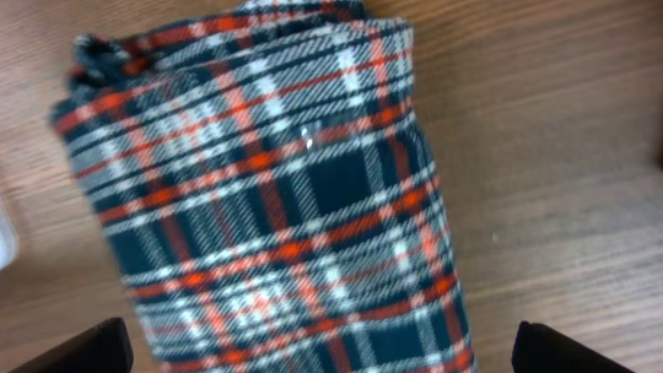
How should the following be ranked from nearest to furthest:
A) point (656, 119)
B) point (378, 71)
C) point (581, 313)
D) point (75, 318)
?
point (378, 71)
point (656, 119)
point (581, 313)
point (75, 318)

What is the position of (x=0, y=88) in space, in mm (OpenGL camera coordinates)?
(-172, 51, -206)

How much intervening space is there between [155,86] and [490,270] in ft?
0.577

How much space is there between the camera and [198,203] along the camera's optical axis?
0.147 metres

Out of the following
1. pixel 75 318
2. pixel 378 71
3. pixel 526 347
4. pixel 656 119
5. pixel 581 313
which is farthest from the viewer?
pixel 75 318

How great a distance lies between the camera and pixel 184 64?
0.493 feet

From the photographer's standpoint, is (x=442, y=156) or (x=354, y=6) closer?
(x=354, y=6)

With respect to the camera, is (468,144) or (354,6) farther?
(468,144)

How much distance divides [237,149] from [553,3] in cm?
15.4

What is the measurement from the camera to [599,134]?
18.7cm

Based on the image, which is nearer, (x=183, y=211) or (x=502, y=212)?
(x=183, y=211)

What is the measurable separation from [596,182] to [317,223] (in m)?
0.141

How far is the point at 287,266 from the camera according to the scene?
14.9cm

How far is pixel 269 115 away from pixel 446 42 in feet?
0.319

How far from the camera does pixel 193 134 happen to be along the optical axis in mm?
142

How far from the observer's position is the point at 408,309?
0.154 m

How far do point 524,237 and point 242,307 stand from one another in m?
0.141

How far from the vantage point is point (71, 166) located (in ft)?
0.517

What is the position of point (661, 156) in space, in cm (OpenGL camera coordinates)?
(15.6, 1.4, -18.6)

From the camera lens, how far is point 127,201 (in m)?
0.151

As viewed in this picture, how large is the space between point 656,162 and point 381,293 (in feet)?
0.488

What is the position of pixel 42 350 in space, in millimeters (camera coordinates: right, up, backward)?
(-174, -99, -235)

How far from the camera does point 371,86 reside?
14.1 centimetres
